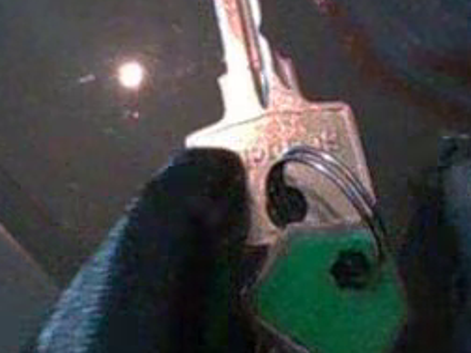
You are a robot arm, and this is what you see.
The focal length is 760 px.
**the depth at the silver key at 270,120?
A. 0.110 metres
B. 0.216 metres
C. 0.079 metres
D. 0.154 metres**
A. 0.110 metres

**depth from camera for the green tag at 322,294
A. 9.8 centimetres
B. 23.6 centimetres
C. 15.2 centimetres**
A. 9.8 centimetres

